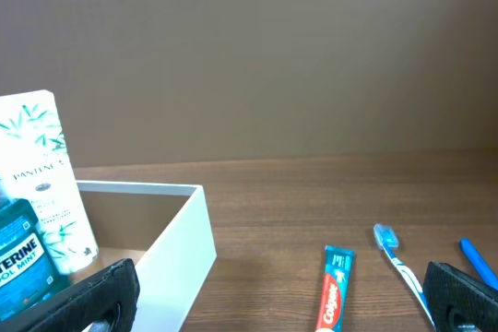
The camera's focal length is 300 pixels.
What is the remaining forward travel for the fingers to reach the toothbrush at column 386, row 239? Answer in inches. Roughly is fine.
9
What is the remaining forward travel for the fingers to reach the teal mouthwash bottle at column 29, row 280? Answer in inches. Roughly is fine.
5
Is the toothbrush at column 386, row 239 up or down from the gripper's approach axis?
down
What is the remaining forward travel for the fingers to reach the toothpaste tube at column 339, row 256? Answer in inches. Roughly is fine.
8
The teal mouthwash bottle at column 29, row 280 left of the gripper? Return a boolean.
True
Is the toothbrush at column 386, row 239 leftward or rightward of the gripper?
right
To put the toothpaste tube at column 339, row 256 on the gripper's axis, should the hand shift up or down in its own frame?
down
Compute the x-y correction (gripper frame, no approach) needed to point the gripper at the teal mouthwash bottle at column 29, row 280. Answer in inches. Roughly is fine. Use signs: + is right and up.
(-9, -5)
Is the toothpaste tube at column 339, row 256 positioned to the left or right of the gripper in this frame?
right
